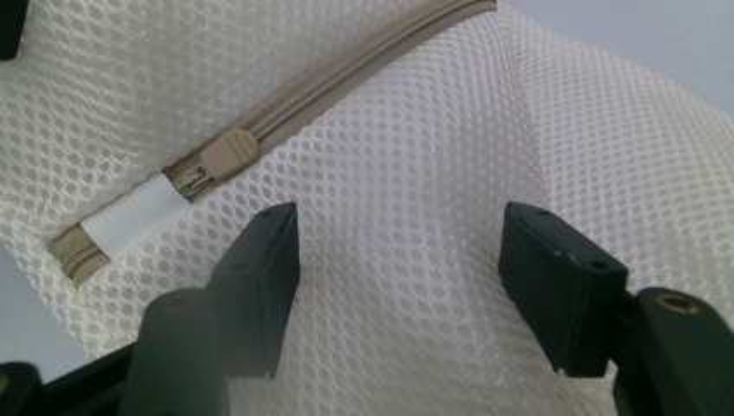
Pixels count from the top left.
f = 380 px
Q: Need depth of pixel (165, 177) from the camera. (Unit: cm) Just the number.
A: 13.3
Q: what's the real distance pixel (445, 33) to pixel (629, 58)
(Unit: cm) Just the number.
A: 11.1
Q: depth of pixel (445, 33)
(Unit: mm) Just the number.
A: 165
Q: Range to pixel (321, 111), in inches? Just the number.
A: 5.8
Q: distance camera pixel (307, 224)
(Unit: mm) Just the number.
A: 132
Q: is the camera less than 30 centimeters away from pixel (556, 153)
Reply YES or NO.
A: YES
